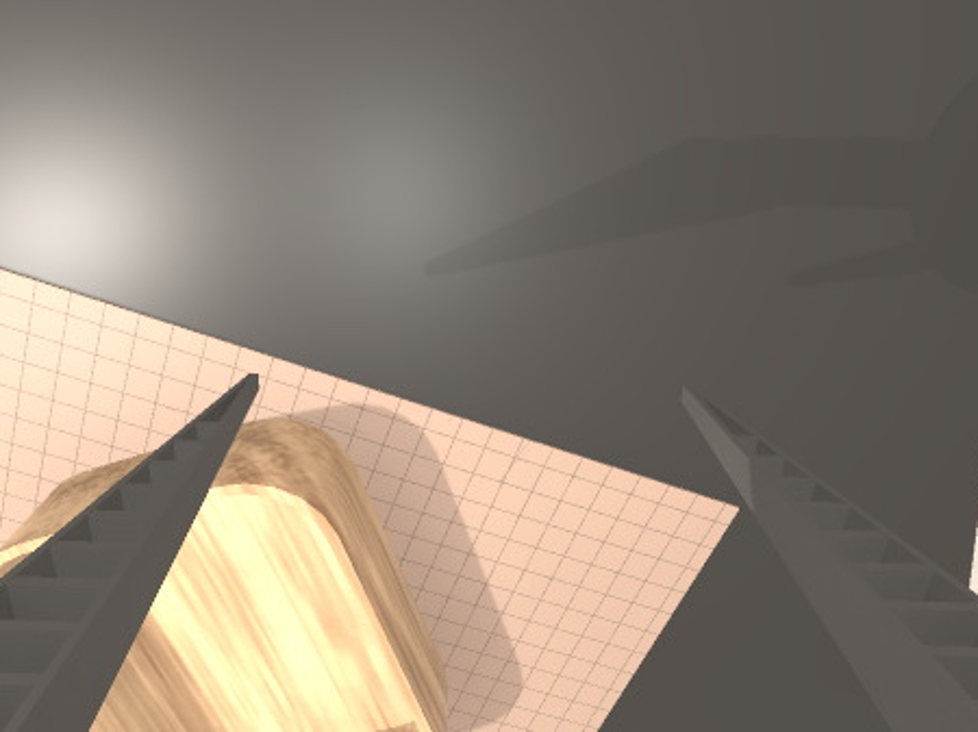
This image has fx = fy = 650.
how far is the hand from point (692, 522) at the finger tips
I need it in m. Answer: about 0.134 m
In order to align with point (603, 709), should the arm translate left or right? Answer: right
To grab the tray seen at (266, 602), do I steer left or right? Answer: left
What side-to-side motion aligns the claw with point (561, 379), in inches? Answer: 1.4 in to the right
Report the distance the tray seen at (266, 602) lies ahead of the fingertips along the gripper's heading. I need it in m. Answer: about 0.053 m
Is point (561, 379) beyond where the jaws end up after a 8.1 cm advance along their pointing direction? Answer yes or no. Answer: no
